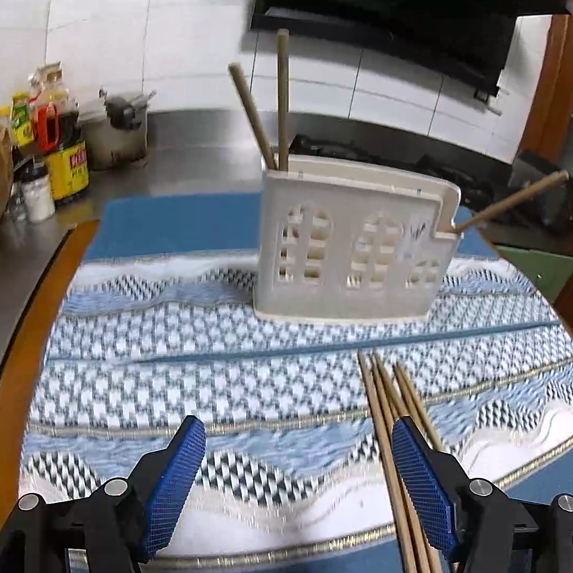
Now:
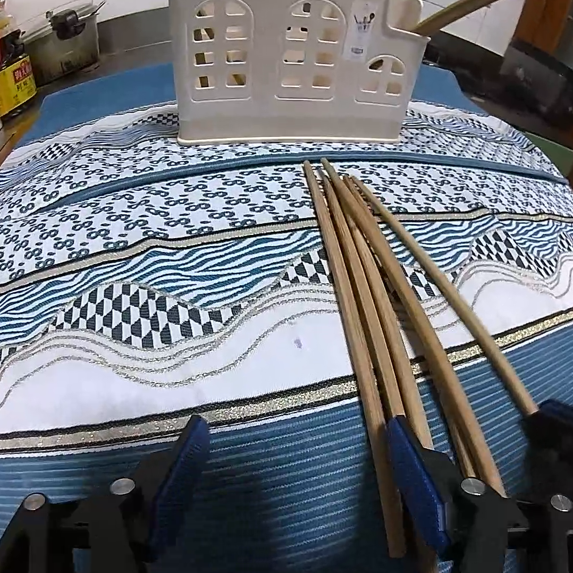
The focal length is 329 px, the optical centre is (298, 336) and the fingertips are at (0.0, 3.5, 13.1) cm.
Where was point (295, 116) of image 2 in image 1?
[352, 305]
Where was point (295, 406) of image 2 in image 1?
[359, 543]
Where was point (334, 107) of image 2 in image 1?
[383, 297]
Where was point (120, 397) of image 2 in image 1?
[245, 539]
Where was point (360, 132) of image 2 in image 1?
[399, 312]
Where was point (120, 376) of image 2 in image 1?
[244, 524]
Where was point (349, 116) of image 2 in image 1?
[393, 302]
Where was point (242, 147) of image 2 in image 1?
[309, 330]
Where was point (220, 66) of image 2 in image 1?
[300, 262]
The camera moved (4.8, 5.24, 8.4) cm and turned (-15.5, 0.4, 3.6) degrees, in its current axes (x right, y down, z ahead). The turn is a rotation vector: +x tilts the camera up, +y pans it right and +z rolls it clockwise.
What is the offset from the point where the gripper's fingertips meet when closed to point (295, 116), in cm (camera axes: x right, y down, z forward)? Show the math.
Same point in image 1: (352, 305)
Lens distortion: too large to triangulate
Estimated depth ≈ 20.9 cm
Right of the camera ≈ -0.3 cm
Down from the camera ≈ -16.7 cm
Offset = (right, down, depth) - fingertips = (-0.3, -16.7, 20.9) - (0.0, 3.5, 13.1) = (-0.3, -20.2, 7.8) cm
If I closed now, would that point be between the fingertips? no
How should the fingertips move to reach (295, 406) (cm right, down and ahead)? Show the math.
Same point in image 1: (359, 543)
Lens distortion: too large to triangulate
Estimated depth ≈ 13.3 cm
Right of the camera = (x - centre x) · depth / focal length = (295 - 298) · 13.3 / 329 = -0.1 cm
Down from the camera = (y - centre y) · depth / focal length = (406 - 336) · 13.3 / 329 = 2.8 cm
Offset = (right, down, depth) - fingertips = (-0.1, 2.8, 13.3) - (0.0, 3.5, 13.1) = (-0.1, -0.7, 0.2) cm
If I closed now, would that point be between the fingertips? yes
